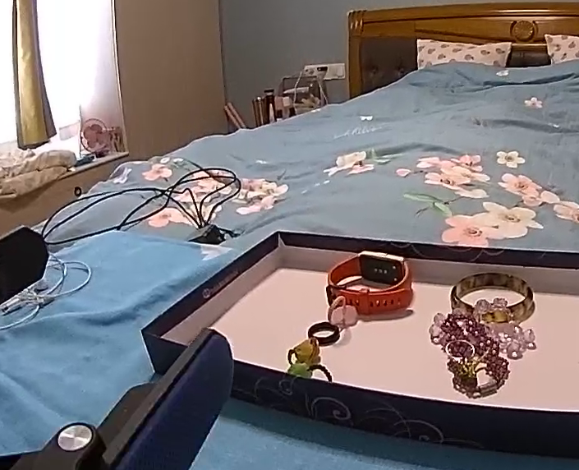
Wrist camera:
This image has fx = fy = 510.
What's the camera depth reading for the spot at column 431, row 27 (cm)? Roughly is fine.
218
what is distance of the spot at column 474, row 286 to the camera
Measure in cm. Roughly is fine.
37
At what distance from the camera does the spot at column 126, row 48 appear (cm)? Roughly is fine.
245
